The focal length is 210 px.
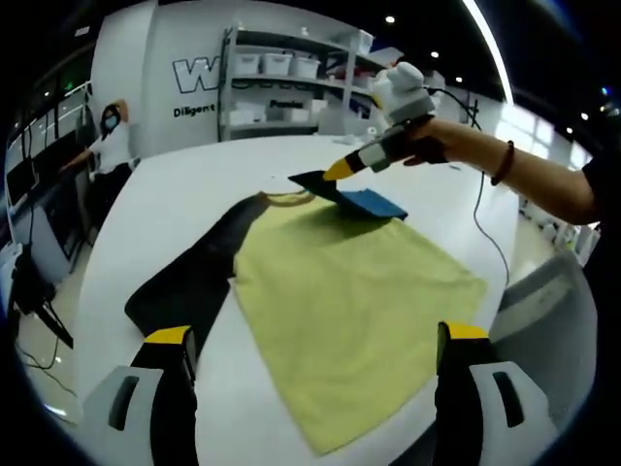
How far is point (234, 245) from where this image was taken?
0.296 m

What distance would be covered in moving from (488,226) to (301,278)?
0.598 metres

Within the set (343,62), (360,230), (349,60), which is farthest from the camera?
(343,62)

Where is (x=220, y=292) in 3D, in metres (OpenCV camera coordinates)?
(-0.117, 0.075, 0.229)

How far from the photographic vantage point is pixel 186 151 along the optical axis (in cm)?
76.2

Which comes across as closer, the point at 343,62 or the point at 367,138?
the point at 367,138

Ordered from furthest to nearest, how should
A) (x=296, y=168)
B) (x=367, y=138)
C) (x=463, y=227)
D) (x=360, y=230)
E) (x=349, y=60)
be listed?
(x=349, y=60)
(x=367, y=138)
(x=296, y=168)
(x=463, y=227)
(x=360, y=230)

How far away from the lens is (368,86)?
2404mm

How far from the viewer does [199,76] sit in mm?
1629

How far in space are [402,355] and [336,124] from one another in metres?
2.478

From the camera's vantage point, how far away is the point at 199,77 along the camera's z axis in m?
1.637

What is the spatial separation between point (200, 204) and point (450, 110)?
20.168ft

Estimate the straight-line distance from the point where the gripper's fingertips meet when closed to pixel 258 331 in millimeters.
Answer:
110

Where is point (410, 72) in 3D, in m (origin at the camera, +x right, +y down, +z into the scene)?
(0.112, -0.186, 0.166)

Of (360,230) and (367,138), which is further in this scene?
(367,138)

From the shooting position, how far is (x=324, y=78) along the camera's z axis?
2530mm

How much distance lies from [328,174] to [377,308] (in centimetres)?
18.9

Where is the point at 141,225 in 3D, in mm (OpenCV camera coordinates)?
(-359, -14, 314)

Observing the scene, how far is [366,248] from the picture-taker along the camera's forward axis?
330mm

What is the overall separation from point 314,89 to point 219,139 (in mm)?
1605

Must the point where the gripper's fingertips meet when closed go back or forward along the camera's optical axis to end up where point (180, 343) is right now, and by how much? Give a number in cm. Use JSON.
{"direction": "back", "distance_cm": 5.2}

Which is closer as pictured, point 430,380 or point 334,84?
point 430,380

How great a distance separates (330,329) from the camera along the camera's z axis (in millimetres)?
209

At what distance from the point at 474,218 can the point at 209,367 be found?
28.01 inches

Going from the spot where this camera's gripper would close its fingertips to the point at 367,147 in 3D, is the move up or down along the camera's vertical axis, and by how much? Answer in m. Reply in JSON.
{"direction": "up", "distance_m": 0.155}

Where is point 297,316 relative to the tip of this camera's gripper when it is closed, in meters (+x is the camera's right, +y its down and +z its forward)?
(-0.017, 0.044, 0.096)

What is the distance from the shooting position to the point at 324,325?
8.39 inches
